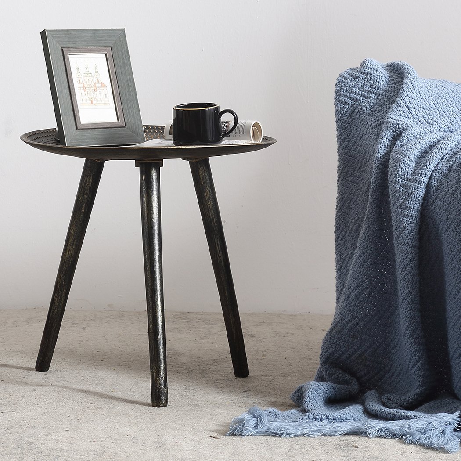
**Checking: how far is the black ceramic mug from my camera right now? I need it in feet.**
5.9ft

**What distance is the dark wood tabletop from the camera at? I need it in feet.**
5.6ft

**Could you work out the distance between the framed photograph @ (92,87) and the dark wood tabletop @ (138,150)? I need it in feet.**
0.6ft

